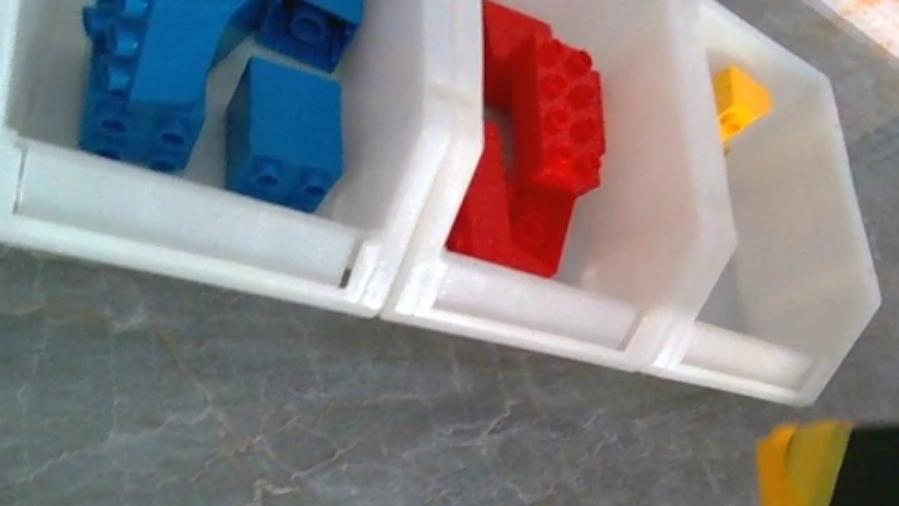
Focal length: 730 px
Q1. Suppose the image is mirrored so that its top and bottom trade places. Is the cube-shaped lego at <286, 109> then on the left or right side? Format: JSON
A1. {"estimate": "left"}

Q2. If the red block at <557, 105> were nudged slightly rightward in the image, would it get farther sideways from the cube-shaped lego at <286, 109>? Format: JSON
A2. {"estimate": "yes"}

